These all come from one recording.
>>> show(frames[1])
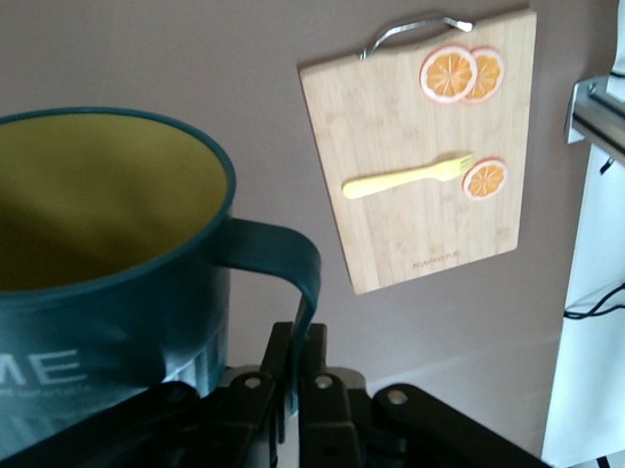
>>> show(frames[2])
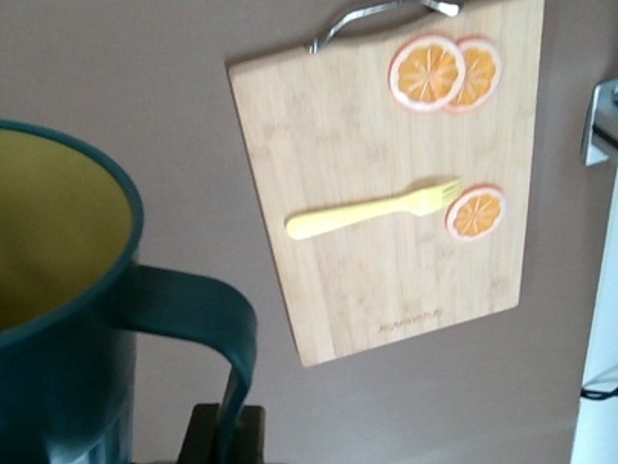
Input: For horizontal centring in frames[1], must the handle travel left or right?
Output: left
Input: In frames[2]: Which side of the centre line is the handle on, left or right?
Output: right
